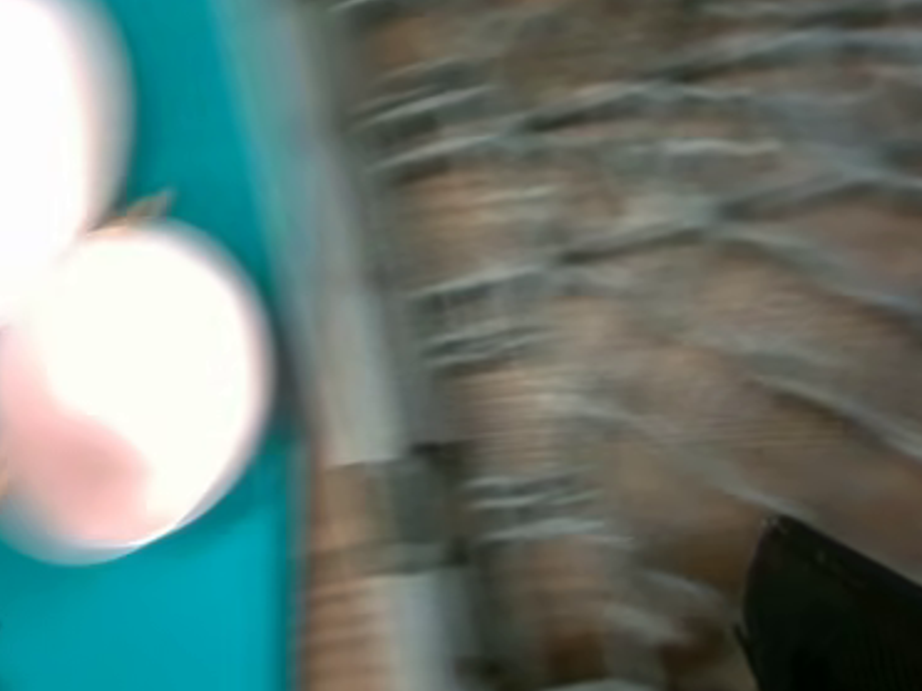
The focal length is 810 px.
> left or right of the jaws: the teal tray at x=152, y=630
left
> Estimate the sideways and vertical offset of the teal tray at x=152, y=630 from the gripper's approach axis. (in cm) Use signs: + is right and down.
-8.6, 20.5
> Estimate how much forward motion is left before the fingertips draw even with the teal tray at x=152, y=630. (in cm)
16.6
